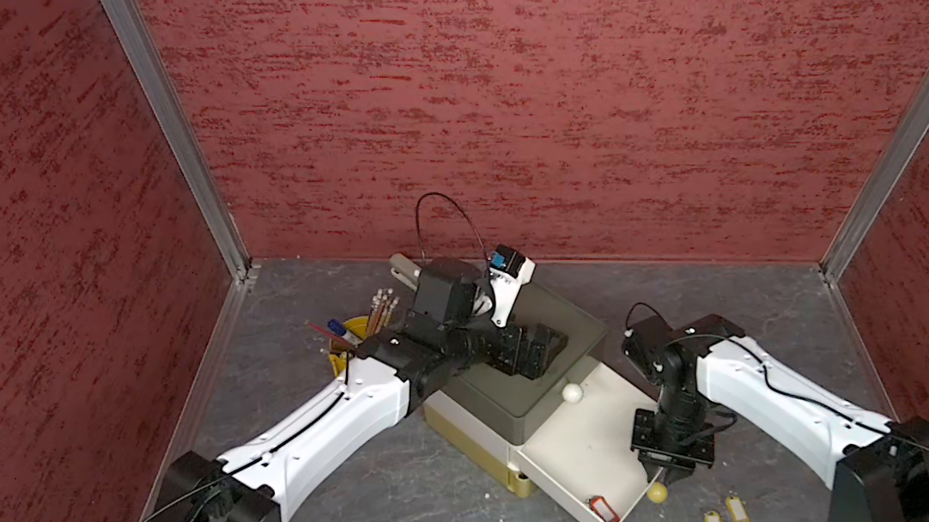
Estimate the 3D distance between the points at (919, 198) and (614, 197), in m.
0.498
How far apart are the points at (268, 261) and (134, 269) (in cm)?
32.4
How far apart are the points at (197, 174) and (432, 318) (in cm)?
67.3
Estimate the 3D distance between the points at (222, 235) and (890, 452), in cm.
112.0
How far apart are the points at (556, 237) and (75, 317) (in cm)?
79.8
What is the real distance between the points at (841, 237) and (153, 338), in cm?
124.0
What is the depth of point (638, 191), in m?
1.133
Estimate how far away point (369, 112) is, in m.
1.007
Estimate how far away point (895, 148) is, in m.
1.037
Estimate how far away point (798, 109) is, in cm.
101.5
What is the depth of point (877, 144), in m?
1.061
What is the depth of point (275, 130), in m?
1.040
